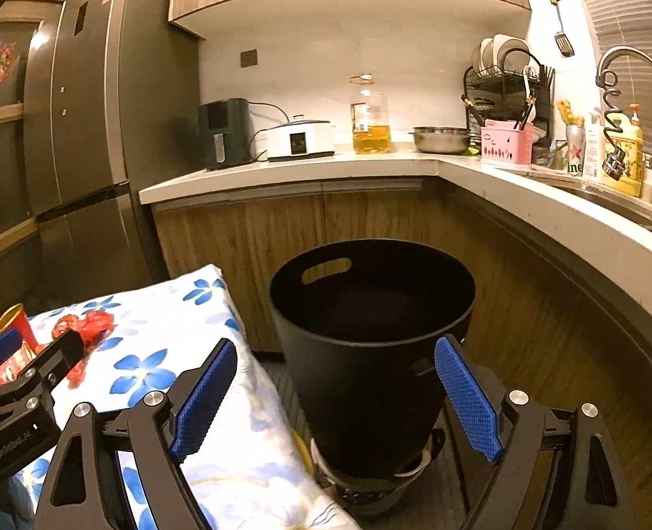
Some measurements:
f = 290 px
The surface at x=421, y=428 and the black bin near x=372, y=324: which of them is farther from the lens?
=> Looks like the black bin near x=372, y=324.
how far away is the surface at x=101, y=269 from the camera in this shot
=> It's 32.3 in away.
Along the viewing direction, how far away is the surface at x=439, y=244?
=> Estimated at 32.3 in.
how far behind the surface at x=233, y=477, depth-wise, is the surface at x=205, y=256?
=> It's 29.7 in deeper.
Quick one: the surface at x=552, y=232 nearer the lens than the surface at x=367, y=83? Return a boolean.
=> True
